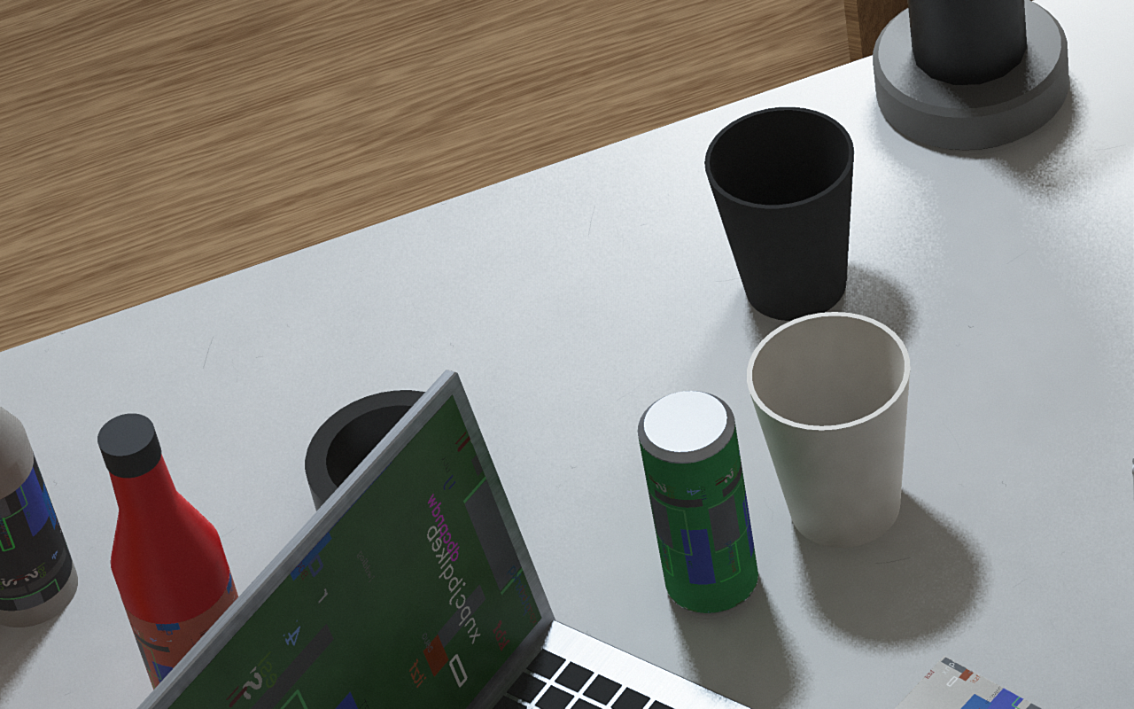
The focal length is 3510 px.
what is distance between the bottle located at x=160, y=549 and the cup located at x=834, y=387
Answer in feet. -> 1.3 feet
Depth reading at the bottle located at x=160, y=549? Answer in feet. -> 6.0 feet
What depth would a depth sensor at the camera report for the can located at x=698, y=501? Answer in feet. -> 6.2 feet
